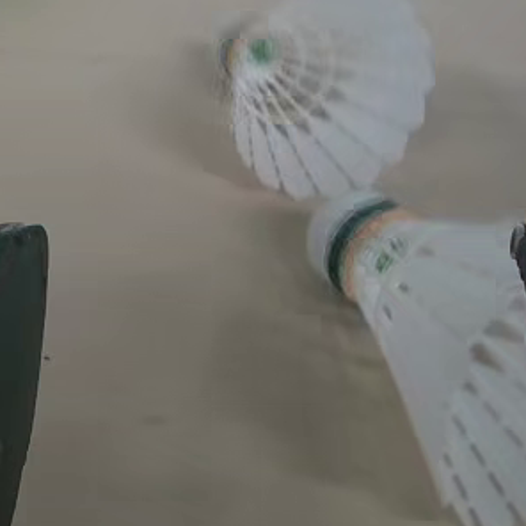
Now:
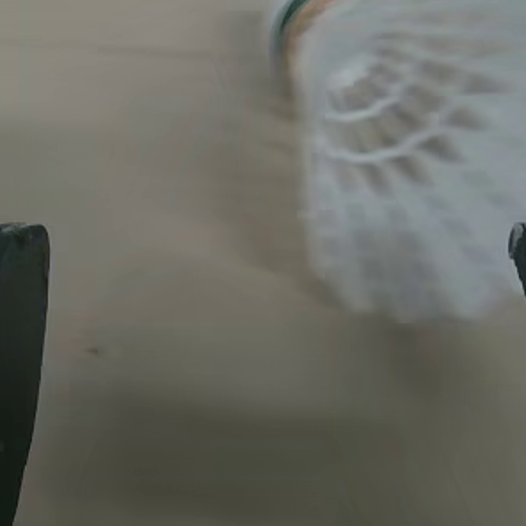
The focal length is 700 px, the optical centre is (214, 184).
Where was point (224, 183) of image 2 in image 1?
[174, 138]
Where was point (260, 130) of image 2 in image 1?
[197, 112]
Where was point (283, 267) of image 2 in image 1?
[211, 178]
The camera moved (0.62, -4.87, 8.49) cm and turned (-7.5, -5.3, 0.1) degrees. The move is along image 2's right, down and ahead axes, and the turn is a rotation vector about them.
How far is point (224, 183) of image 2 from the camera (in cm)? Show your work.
In image 1: (174, 138)
Lens distortion: small
With the camera's turn undone = (174, 138) rotated by (7.5, 5.3, -0.1) degrees = (239, 45)
Disparity in y = 45 − 183 = -138 px
Pixels from centre = 45 − 184 = -139 px
Depth = (focal length × move down − pixels from centre × move ahead) ÷ disparity = (700 × (-4.87) − (-139) × 8.49) ÷ (-138) = (-3409 − (-1180.11)) ÷ (-138) = -2228.89 ÷ (-138) = 16.2 cm
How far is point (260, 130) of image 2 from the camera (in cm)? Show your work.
In image 1: (197, 112)
Lens distortion: small
With the camera's turn undone = (197, 112) rotated by (7.5, 5.3, -0.1) degrees = (262, 17)
Disparity in y = 17 − 130 = -113 px
Pixels from centre = 17 − 184 = -167 px
Depth = (focal length × move down − pixels from centre × move ahead) ÷ disparity = (700 × (-4.87) − (-167) × 8.49) ÷ (-113) = (-3409 − (-1417.83)) ÷ (-113) = -1991.17 ÷ (-113) = 17.6 cm
